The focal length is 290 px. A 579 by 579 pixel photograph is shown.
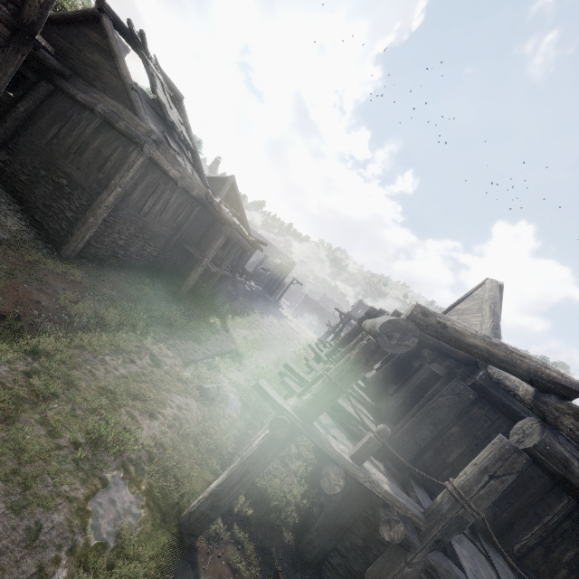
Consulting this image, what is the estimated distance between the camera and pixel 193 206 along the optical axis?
15117 millimetres

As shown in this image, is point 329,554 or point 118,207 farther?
point 118,207

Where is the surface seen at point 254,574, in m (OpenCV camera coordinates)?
(-0.62, 5.06, 5.14)

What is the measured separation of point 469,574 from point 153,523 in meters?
4.60

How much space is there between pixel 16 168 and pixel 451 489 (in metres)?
15.8

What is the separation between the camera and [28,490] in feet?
12.1

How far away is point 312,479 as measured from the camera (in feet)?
27.0

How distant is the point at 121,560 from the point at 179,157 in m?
13.4

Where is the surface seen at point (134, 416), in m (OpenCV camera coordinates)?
(-3.24, 2.65, 6.04)

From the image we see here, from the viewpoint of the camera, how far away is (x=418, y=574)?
12.6 ft

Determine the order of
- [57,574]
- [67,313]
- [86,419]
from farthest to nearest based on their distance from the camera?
1. [67,313]
2. [86,419]
3. [57,574]

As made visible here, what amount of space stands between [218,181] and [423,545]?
85.4ft

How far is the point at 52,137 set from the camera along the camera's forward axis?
10.7m

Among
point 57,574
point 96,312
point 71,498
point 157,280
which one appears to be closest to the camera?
point 57,574

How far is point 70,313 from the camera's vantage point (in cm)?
772

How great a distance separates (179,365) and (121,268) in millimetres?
6482

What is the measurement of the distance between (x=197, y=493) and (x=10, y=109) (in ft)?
49.3

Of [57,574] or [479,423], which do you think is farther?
[479,423]

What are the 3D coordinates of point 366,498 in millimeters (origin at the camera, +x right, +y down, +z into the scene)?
(1601, 4316, 5992)

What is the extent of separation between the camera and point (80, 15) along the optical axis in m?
11.0

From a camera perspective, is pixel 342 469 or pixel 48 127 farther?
pixel 48 127

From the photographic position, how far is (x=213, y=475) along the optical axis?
21.2ft

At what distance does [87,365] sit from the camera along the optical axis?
20.9ft
